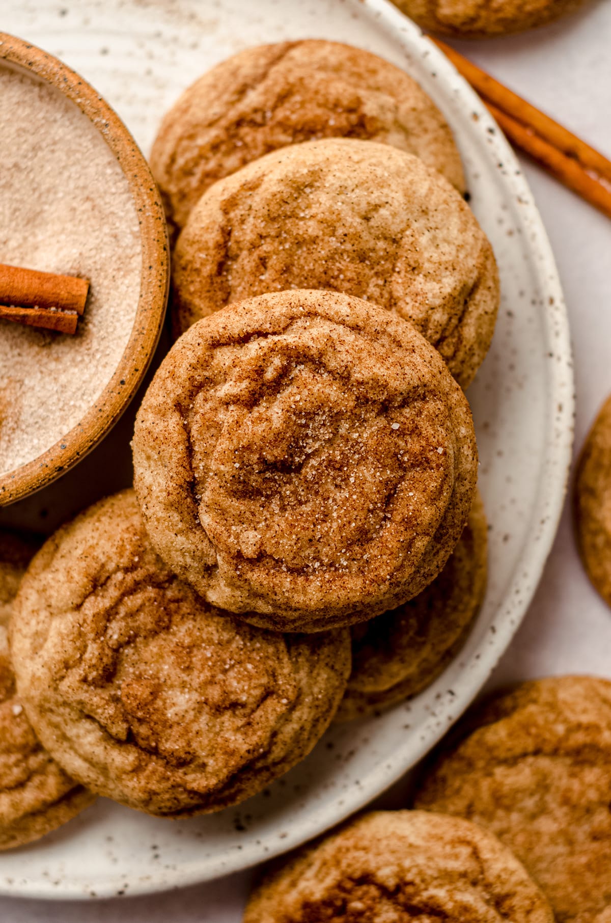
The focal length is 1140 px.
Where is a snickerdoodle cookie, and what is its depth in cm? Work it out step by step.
Pixel: (305, 460)
Endpoints: (149, 387), (460, 532)
Size in the image = sqrt((460 - 149)^2 + (532 - 387)^2) = 343 px
True size ≈ 7.8 cm
Depth = focal length * true size / size in the image = 1140 * 7.8 / 343 = 25.9 cm
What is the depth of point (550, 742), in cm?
33.7
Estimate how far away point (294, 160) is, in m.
0.278
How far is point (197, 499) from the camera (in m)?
0.263
